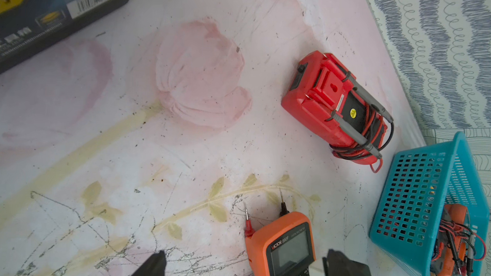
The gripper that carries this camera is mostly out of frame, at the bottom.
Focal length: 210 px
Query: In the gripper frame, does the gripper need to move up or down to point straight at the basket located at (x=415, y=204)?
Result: down
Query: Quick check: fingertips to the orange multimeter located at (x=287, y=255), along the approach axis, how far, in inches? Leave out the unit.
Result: 3.8
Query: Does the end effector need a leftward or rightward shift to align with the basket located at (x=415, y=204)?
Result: right
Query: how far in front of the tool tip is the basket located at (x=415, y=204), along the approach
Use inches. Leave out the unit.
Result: 8.8
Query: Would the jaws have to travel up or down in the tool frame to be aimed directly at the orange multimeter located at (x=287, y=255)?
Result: down
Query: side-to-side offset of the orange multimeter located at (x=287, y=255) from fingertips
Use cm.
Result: 4.6 right
